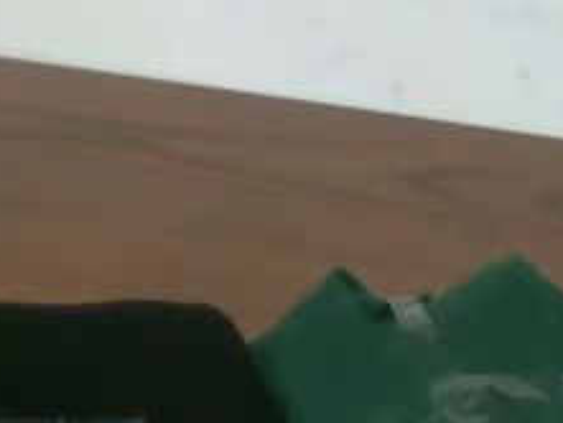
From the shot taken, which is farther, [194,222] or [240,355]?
[194,222]

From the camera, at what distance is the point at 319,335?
0.319 m

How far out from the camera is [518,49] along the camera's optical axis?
0.564 metres

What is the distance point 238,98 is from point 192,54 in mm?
48

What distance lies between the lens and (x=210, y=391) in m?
0.294

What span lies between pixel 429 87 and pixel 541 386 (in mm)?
343

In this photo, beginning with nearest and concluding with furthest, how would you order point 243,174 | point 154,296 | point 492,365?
point 492,365, point 154,296, point 243,174

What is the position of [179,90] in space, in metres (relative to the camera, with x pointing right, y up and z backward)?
(-0.072, 0.088, -0.631)

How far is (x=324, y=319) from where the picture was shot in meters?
0.323

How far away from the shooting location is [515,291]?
0.337m

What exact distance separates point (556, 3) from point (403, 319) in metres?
0.319

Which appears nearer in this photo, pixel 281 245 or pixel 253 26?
pixel 281 245

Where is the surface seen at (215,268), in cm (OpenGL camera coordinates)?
(-3.2, -3.0, -43.1)

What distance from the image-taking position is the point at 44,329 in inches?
11.98

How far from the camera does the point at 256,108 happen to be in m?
0.611

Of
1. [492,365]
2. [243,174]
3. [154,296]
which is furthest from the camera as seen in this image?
[243,174]

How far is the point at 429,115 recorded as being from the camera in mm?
606

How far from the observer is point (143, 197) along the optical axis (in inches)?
19.42

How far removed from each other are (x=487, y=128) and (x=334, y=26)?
0.435ft

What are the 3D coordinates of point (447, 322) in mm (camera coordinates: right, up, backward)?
(66, -44, -319)

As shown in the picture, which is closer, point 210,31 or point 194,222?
point 194,222

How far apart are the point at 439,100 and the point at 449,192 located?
0.362 feet

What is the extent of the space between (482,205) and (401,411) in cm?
25.0
